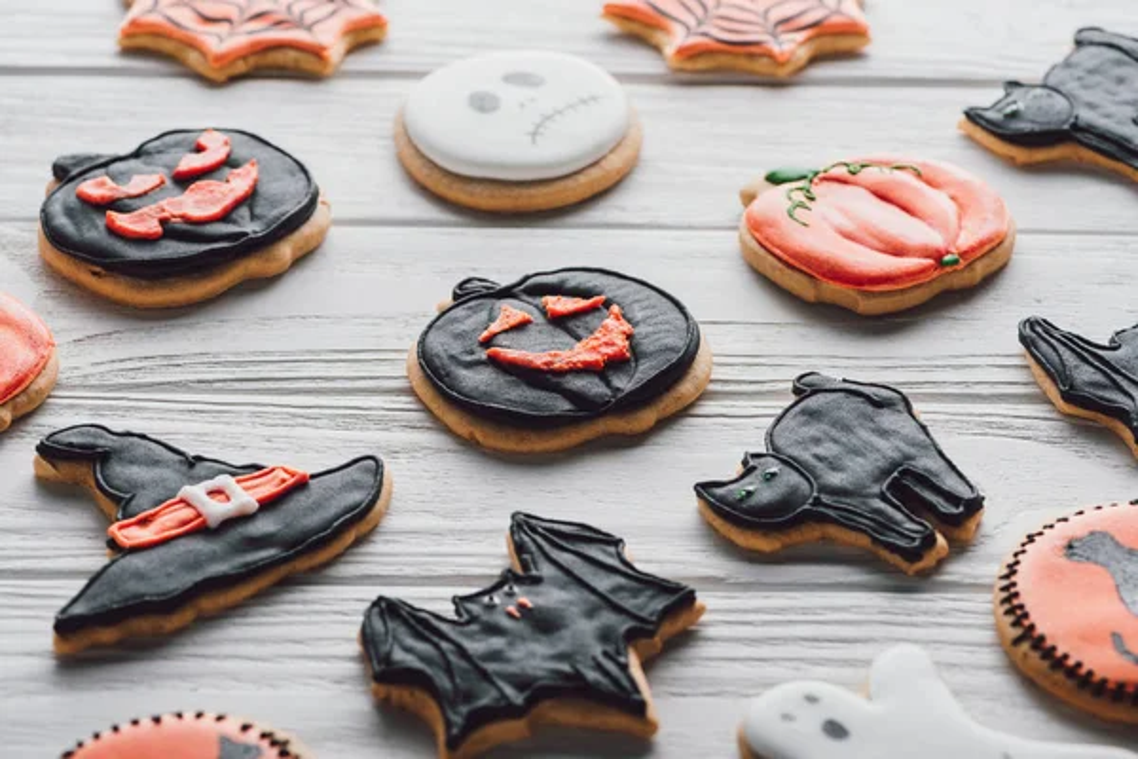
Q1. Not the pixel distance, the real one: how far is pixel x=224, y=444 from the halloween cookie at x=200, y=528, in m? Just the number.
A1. 0.038

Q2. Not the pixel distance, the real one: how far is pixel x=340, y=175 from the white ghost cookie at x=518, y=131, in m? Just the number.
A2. 0.053

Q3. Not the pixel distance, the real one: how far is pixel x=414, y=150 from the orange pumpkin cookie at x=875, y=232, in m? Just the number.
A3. 0.134

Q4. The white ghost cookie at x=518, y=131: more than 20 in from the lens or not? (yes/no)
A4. yes

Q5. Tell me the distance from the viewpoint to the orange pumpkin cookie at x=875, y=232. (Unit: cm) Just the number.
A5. 64.3

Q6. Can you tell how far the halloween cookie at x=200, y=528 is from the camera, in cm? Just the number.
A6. 56.7

